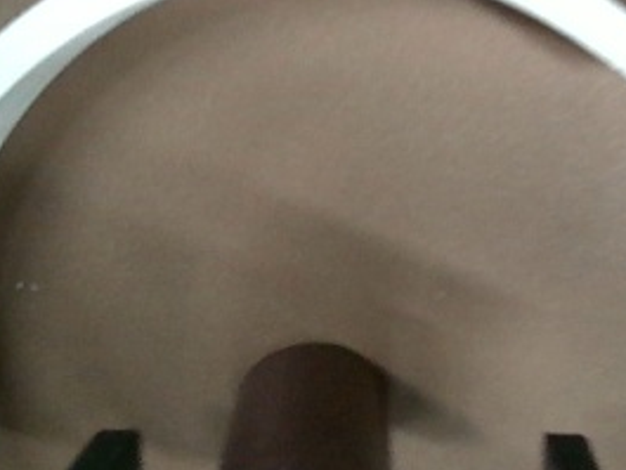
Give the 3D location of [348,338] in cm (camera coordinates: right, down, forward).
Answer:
(0.7, 1.9, 17.0)

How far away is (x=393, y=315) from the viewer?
0.552ft

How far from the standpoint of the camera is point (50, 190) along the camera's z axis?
0.536 feet

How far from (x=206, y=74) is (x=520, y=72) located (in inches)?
2.12

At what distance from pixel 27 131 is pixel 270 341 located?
0.185ft

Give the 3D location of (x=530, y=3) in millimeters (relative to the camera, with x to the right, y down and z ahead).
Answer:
(32, -34, 131)

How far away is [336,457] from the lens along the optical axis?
0.14 meters

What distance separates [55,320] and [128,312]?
1.3 cm

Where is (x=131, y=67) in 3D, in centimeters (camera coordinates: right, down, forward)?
(-3.0, -2.9, 15.7)

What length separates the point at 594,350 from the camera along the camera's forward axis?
6.66 inches

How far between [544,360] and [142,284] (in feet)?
0.24

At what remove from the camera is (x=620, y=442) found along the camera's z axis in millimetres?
174

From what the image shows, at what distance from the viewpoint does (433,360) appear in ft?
0.56

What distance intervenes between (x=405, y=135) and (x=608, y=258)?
4.4 cm

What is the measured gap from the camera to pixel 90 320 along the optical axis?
0.17 meters

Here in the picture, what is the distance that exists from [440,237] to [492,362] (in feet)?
0.09

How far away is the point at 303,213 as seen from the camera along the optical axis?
0.536ft

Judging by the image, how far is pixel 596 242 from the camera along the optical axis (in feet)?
0.54
